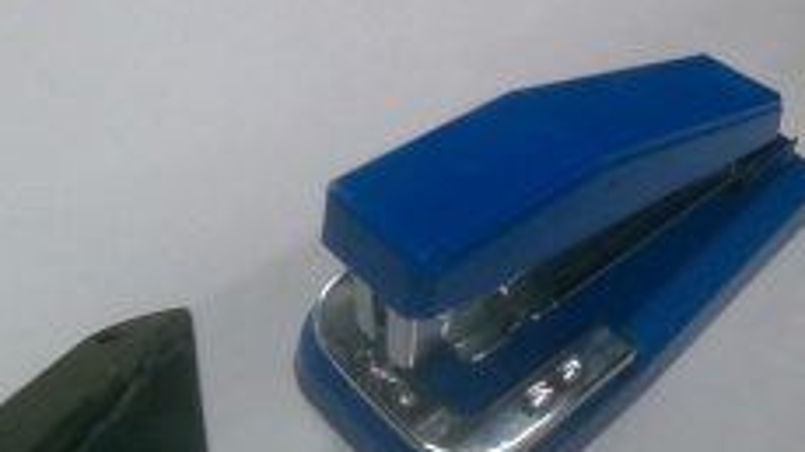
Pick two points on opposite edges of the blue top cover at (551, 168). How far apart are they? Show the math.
True size: about 2.7 cm
Opposite edges: (512, 91), (583, 232)
Size in pixels = sqrt((583 - 512)^2 + (232 - 91)^2) = 158 px
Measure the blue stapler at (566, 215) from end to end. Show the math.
True size: about 11.3 cm
Opposite edges: (337, 425), (727, 68)
Size in pixels = sqrt((727 - 337)^2 + (425 - 68)^2) = 529 px
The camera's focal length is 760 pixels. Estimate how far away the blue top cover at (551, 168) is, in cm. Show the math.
Depth = focal length * true size / size in pixels = 760 * 2.7 / 158 = 13.0 cm
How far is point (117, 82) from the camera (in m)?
0.217
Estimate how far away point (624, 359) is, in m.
0.147
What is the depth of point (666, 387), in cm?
16.1
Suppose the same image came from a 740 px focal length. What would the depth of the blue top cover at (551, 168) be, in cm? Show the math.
Depth = focal length * true size / size in pixels = 740 * 2.7 / 158 = 12.6 cm
